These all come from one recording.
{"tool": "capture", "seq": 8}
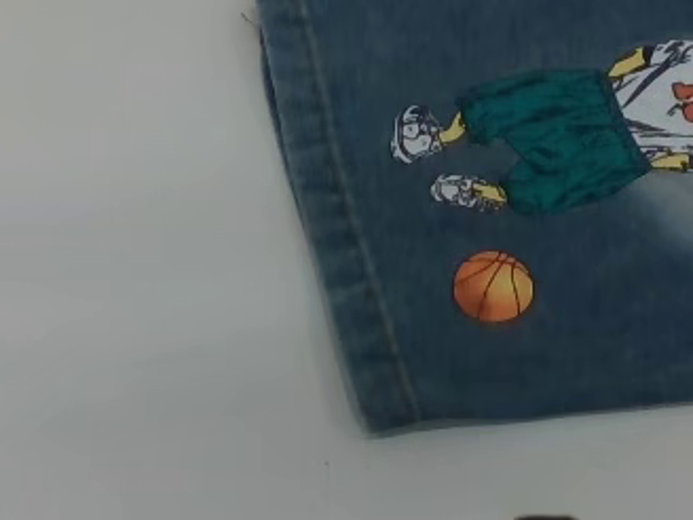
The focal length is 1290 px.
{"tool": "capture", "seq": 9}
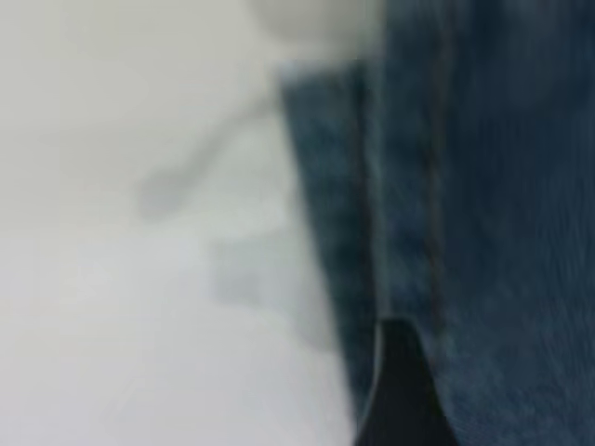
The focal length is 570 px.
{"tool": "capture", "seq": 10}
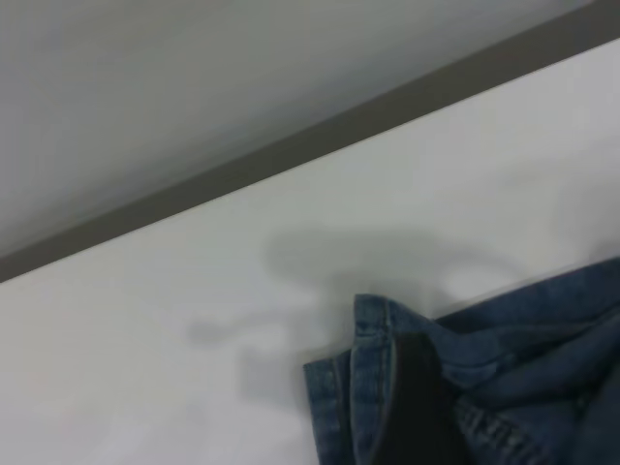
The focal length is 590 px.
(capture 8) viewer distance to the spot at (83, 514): 382 millimetres.
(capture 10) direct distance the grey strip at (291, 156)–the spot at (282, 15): 93 millimetres.
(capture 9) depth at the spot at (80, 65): 157 millimetres.
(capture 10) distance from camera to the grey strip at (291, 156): 418 millimetres.
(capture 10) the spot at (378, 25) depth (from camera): 385 millimetres.
